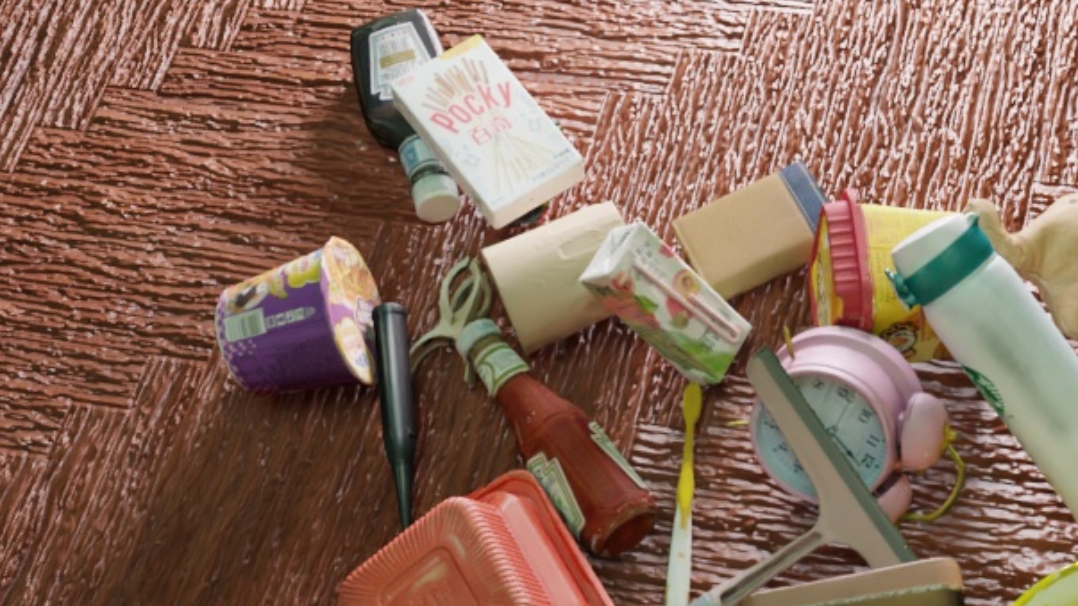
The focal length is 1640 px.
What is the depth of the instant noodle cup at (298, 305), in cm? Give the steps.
Edge pixels: (217, 301), (381, 301)
Real span ~ 12.3 cm
Span in pixels = 381 - 217 = 164 px
Depth = focal length * real span / span in pixels = 1640 * 12.3 / 164 = 123.0 cm
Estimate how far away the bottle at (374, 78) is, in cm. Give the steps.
Edge pixels: (395, 12), (426, 222)
Real span ~ 17.3 cm
Span in pixels = sqrt((426 - 395)**2 + (222 - 12)**2) = 212 px
Depth = focal length * real span / span in pixels = 1640 * 17.3 / 212 = 133.8 cm
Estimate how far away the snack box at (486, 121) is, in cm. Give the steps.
Edge pixels: (434, 58), (547, 204)
Real span ~ 14.4 cm
Span in pixels = sqrt((547 - 434)**2 + (204 - 58)**2) = 185 px
Depth = focal length * real span / span in pixels = 1640 * 14.4 / 185 = 127.7 cm
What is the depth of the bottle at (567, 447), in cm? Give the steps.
Edge pixels: (509, 373), (636, 546)
Real span ~ 15.3 cm
Span in pixels = sqrt((636 - 509)**2 + (546 - 373)**2) = 215 px
Depth = focal length * real span / span in pixels = 1640 * 15.3 / 215 = 116.7 cm
